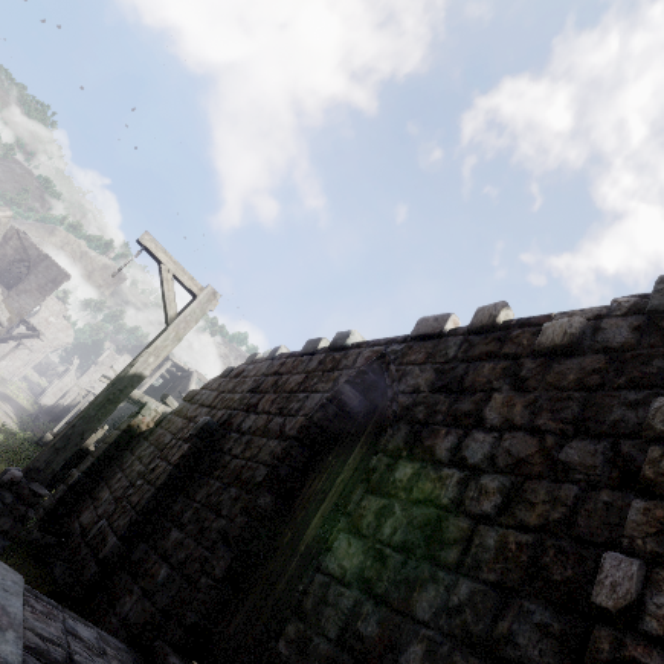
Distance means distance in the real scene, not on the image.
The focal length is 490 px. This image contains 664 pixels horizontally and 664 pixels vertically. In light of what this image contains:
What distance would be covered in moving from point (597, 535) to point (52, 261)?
158 feet

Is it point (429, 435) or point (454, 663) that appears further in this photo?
point (429, 435)

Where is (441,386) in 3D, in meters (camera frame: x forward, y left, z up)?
(5.31, -1.22, -0.60)

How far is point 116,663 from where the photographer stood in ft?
16.7

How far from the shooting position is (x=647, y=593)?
236 centimetres

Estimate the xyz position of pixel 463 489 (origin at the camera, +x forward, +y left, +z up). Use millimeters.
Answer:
(4114, -1113, -1315)

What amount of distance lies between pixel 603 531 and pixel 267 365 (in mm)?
7419

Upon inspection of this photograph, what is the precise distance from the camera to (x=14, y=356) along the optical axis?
202 ft

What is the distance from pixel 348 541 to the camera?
15.3ft

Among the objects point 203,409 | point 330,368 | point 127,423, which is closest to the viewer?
point 330,368

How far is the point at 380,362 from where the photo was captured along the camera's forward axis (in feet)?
21.8

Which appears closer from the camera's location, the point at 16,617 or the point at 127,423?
the point at 16,617

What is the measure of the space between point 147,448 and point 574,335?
10.2 meters

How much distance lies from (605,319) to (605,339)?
0.82 feet

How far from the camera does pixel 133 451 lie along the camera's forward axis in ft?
40.6

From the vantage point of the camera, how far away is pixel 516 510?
11.8ft

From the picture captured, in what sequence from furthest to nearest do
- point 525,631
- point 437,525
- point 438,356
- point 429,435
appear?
point 438,356
point 429,435
point 437,525
point 525,631

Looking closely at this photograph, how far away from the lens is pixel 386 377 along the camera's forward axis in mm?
6293

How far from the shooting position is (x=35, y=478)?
21.5ft

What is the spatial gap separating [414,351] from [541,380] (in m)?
2.04

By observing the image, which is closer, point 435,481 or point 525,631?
point 525,631

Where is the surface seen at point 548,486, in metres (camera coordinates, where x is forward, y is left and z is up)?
(3.54, -1.59, -1.12)

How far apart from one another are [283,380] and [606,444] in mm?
5976
